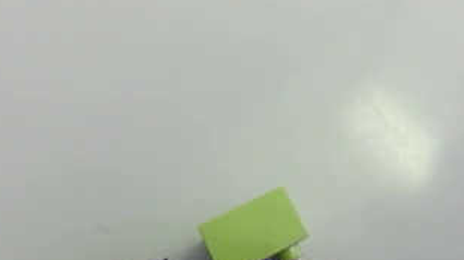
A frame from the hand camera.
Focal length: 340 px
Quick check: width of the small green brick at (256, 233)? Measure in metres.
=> 0.018
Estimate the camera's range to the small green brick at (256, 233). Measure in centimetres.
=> 10.8
